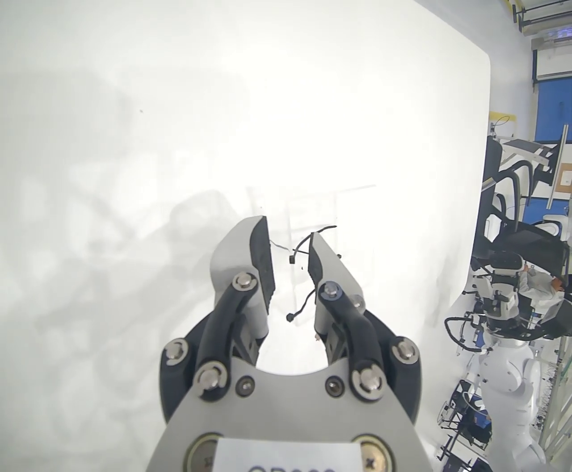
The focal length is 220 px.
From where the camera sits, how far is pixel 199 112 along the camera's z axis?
12.6 centimetres

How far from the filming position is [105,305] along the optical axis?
4.56 inches

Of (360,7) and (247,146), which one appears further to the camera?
(360,7)

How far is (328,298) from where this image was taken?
0.266 feet

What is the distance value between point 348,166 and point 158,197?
17.0 centimetres

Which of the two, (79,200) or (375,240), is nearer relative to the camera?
(79,200)

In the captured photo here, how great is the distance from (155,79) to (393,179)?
25.6 cm

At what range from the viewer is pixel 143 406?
13.8cm

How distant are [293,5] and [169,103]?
0.12 meters

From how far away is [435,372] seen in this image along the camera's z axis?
10.888 ft

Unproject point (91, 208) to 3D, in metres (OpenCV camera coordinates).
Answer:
(-0.102, -0.014, 0.105)

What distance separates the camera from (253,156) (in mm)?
152

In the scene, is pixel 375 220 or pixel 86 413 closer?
pixel 86 413

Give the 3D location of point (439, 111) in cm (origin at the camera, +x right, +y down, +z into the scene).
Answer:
(22.1, -18.5, 30.6)

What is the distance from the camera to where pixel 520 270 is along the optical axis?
0.39 metres

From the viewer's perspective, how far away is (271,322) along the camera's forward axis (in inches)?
7.66

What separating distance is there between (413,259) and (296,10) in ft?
1.16

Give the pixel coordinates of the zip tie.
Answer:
[301, 245]
